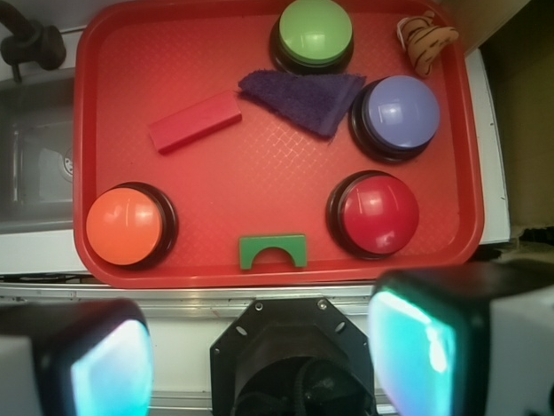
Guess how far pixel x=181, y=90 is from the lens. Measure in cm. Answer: Approximately 30.5 centimetres
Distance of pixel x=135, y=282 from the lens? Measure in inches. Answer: Approximately 10.8 inches
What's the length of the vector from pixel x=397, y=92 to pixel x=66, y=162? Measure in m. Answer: Approximately 0.347 metres
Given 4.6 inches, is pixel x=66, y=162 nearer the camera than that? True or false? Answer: False
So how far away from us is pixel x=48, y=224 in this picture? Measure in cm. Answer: Approximately 28.6 centimetres
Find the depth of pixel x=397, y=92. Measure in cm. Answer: Approximately 28.3 centimetres
